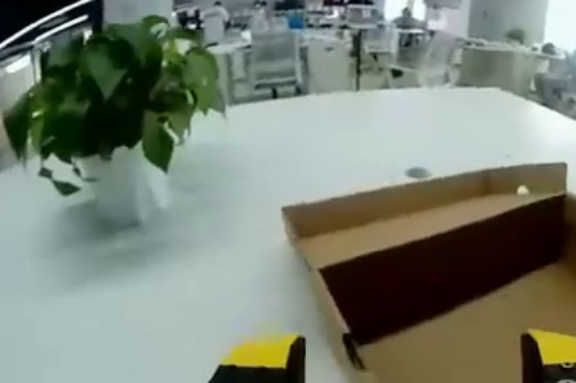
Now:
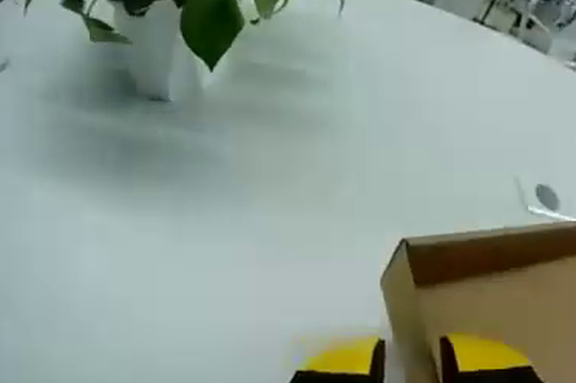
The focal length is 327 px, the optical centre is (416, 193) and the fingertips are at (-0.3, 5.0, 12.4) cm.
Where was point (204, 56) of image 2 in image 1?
[163, 168]
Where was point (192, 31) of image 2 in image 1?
[152, 154]
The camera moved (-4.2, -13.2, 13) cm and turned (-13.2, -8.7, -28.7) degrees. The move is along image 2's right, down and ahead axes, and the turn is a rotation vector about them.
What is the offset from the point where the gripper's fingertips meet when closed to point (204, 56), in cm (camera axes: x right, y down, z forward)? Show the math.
Same point in image 1: (163, 168)
Lens distortion: too large to triangulate
Depth by eye ≈ 17.0 cm
Right of the camera ≈ -14.1 cm
Down from the camera ≈ -9.1 cm
From the fingertips = (right, down, depth) − fingertips = (-14.1, -9.1, 17.0) − (-0.3, 5.0, 12.4) = (-13.8, -14.1, 4.6) cm
If I closed now, would that point be between the fingertips? no
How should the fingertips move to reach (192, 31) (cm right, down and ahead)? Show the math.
Same point in image 1: (152, 154)
Lens distortion: too large to triangulate
Depth by eye ≈ 15.0 cm
Right of the camera ≈ -14.0 cm
Down from the camera ≈ -10.1 cm
From the fingertips = (right, down, depth) − fingertips = (-14.0, -10.1, 15.0) − (-0.3, 5.0, 12.4) = (-13.7, -15.1, 2.6) cm
If I closed now, would that point be between the fingertips? no
